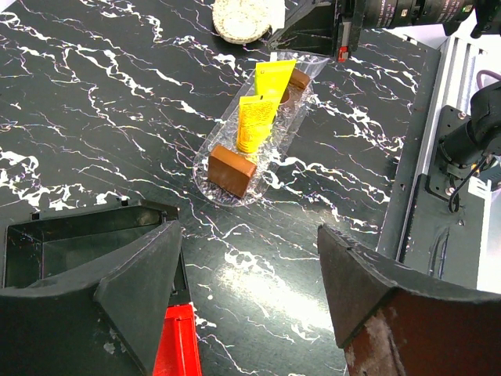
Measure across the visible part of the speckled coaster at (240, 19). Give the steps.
Actual span ≈ 10.7 cm
Opposite edges: (214, 21), (269, 21)
Span in the image = 269 − 214 = 55 px
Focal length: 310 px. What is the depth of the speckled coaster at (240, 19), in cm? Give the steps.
Distance = focal length × actual span / span in the image = 310 × 10.7 / 55 = 60.3 cm
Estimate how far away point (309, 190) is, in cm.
47.2
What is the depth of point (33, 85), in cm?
45.7
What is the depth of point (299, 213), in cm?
45.5
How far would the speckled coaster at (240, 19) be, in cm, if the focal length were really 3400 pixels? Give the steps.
Distance = focal length × actual span / span in the image = 3400 × 10.7 / 55 = 661.5 cm
